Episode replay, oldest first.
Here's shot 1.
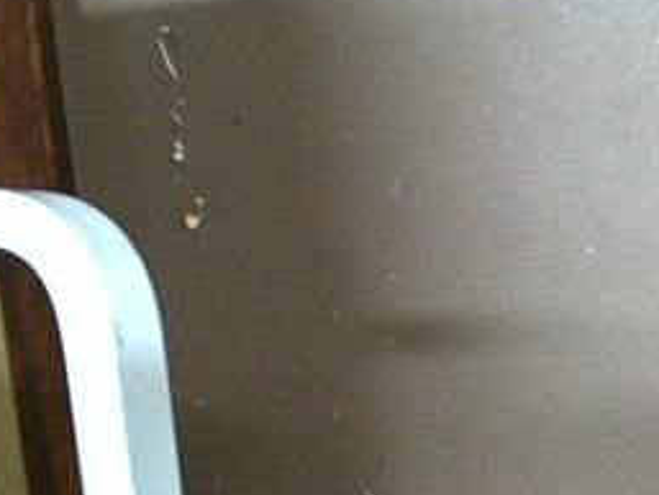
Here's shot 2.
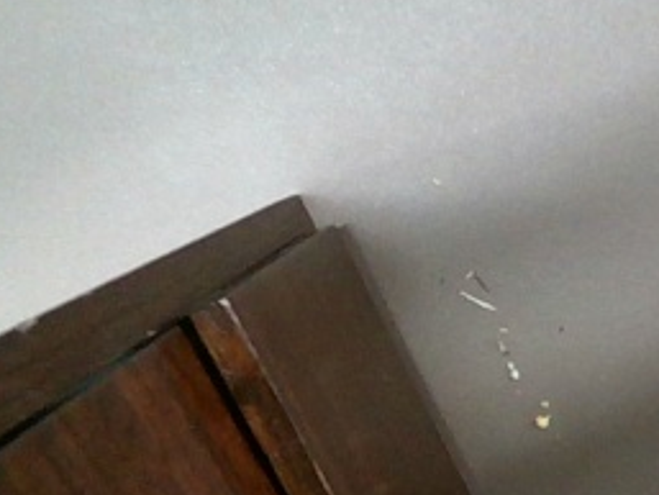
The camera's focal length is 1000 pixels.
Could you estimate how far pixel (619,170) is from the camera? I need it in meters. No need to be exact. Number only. 0.29
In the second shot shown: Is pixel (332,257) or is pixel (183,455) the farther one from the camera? pixel (332,257)
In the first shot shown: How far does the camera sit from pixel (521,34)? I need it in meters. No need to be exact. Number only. 0.26
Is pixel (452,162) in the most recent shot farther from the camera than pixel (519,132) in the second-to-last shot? yes
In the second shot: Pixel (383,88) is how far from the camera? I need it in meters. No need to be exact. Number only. 0.30
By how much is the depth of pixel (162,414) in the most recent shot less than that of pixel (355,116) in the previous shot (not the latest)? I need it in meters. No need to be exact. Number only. 0.11
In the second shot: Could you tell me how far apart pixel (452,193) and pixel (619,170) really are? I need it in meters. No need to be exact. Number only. 0.05
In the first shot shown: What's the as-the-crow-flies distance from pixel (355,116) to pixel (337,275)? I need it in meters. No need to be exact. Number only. 0.04
